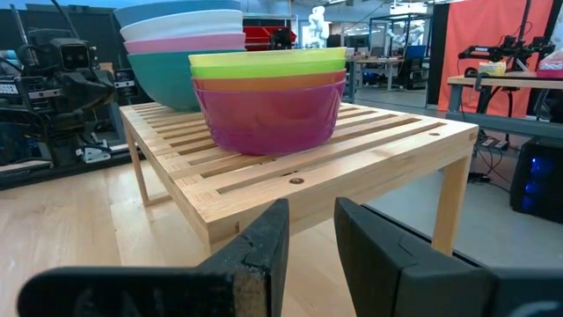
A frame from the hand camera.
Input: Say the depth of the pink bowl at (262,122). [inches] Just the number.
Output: 7.4
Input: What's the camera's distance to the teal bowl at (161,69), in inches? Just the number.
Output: 12.4
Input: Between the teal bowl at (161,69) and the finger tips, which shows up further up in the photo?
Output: the teal bowl at (161,69)
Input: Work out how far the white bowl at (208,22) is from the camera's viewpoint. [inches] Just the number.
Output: 11.9
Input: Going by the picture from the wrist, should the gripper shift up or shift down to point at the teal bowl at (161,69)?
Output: up
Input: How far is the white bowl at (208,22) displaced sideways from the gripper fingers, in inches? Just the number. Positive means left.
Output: +3.6
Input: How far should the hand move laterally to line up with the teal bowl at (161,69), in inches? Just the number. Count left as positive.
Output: +5.8
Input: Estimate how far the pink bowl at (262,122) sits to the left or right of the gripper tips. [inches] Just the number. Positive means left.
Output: +1.0
